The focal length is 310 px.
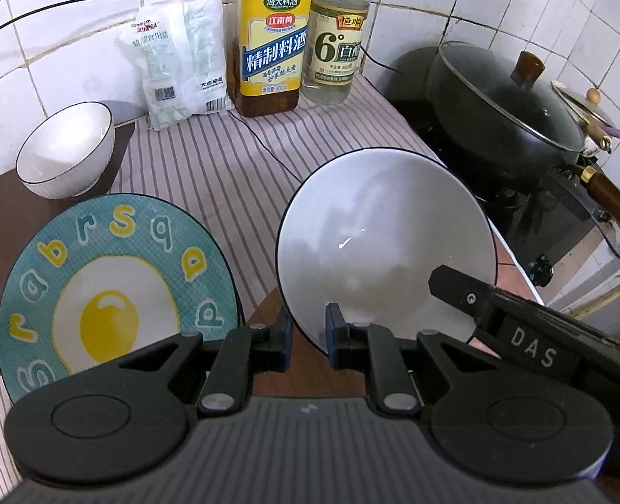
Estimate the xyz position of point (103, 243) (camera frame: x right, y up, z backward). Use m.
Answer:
(-0.176, 0.005, -0.221)

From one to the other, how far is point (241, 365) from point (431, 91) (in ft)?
1.34

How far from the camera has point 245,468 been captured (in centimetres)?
4.2

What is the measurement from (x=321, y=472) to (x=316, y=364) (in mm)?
221

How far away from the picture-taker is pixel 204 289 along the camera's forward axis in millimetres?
215

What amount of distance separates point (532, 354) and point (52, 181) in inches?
14.24

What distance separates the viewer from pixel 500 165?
32.8 centimetres

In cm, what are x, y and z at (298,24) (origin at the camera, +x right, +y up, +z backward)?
(-1.1, 23.9, -26.1)

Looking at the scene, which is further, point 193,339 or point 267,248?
point 267,248

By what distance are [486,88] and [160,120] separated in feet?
1.34

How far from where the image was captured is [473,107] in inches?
11.81

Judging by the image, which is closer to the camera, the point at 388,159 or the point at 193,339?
the point at 193,339

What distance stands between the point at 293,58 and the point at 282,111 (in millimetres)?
75

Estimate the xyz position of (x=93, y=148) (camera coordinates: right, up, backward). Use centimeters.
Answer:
(-24.9, 11.7, -27.5)

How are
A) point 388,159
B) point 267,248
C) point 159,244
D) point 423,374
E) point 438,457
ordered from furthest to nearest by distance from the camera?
point 267,248 → point 159,244 → point 388,159 → point 423,374 → point 438,457

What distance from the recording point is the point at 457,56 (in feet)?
1.08

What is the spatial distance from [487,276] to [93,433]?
0.20m

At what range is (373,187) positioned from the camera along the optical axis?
0.20 metres

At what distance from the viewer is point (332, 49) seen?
0.31 meters

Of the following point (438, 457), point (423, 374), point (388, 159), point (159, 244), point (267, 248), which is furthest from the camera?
point (267, 248)

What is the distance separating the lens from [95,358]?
0.20 m

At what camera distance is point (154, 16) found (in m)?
0.22

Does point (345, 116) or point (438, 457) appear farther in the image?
point (345, 116)
